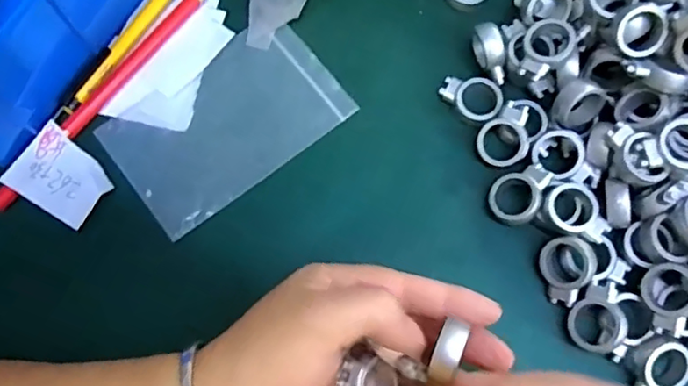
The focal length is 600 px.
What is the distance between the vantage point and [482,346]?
0.258m

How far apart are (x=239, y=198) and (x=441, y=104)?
0.407 feet

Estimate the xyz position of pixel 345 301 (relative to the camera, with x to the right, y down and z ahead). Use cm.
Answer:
(0.1, 4.2, 23.2)

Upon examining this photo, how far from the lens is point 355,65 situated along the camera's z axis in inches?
13.55

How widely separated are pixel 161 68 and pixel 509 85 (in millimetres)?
197

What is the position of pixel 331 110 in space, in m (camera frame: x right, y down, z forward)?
(-0.007, -0.046, 0.333)

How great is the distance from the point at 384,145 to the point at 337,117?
0.102 feet

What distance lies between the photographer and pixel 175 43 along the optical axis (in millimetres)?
342

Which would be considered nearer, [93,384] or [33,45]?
[93,384]

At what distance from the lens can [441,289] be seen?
257mm

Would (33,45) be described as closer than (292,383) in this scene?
No

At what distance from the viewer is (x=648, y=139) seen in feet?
0.955

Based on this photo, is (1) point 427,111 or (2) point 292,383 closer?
(2) point 292,383

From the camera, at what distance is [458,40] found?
34.5 centimetres

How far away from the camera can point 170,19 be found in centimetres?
34.5

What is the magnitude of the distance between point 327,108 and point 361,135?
24 millimetres

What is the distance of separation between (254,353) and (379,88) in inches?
6.80

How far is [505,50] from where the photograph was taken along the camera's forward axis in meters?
0.323

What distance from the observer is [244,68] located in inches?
13.42

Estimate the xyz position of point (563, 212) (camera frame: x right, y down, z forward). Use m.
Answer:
(0.115, 0.010, 0.311)

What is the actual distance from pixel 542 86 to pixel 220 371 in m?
0.228
